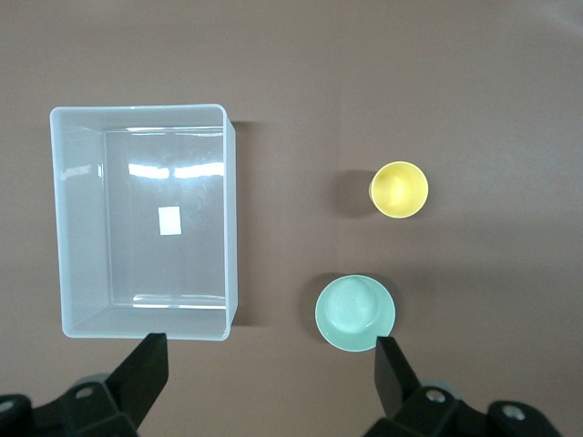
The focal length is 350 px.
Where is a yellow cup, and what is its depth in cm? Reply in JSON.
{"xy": [399, 187], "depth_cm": 55.4}
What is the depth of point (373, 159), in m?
0.56
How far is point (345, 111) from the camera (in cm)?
55.3
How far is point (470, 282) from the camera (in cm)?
56.5
